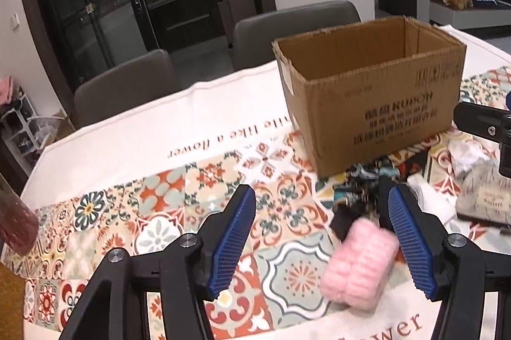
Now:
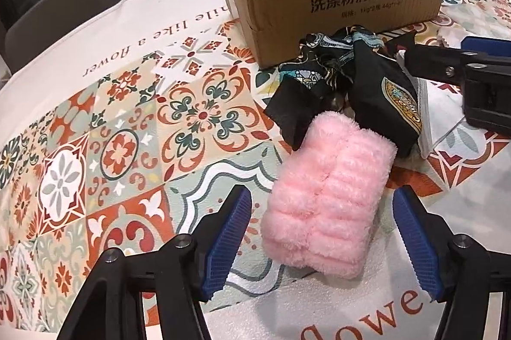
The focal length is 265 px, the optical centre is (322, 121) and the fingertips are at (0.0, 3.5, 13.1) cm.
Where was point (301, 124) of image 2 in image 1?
[346, 227]
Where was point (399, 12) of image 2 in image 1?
[417, 133]
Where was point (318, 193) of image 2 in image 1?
[353, 263]
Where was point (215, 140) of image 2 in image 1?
[288, 227]
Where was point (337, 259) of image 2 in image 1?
[360, 297]
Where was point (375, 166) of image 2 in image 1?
[385, 252]
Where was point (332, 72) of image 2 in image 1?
[365, 191]
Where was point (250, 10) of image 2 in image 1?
[314, 145]
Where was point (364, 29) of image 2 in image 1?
[388, 161]
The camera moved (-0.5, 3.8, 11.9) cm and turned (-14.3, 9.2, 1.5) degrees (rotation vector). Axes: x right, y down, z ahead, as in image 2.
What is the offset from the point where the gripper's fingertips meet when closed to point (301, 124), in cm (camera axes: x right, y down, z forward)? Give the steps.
In image 1: (346, 227)
Lens distortion: too large to triangulate
Depth by eye ≈ 13.1 cm
Right of the camera = (x − centre x) × depth ÷ focal length = (301 − 322) × 13.1 ÷ 265 = -1.0 cm
Down from the camera = (y − centre y) × depth ÷ focal length = (124 − 121) × 13.1 ÷ 265 = 0.1 cm
From the fingertips = (right, down, depth) − fingertips = (-1.0, 0.1, 13.1) − (0.0, 3.5, 13.1) = (-1.0, -3.4, 0.0) cm
Between the fingers? no
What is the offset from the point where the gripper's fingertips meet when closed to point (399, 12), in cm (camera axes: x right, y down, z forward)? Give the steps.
In image 1: (417, 133)
Lens distortion: too large to triangulate
Depth by eye ≈ 25.9 cm
Right of the camera ≈ 8.3 cm
Down from the camera ≈ -11.7 cm
From the fingertips = (right, down, depth) − fingertips = (8.3, -11.7, 25.9) − (0.0, 3.5, 13.1) = (8.3, -15.2, 12.8) cm
Between the fingers? no
